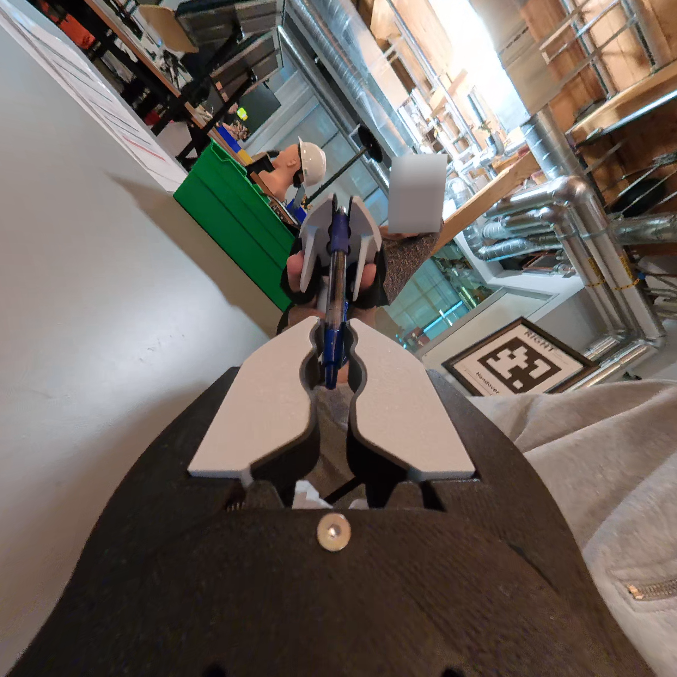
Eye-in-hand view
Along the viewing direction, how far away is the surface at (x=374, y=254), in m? 0.231 meters
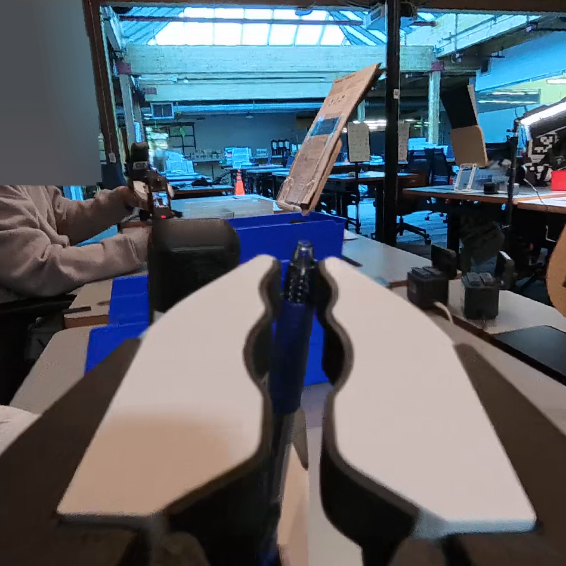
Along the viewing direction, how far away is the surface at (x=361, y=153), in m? 4.170 meters
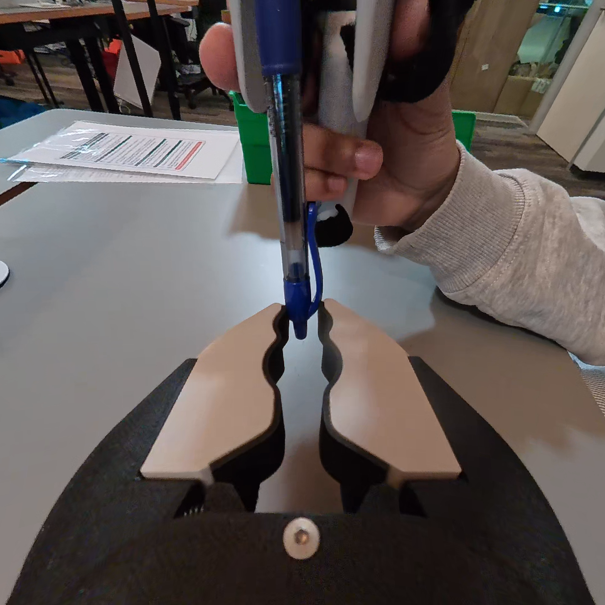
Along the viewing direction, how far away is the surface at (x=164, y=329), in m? 0.247 meters
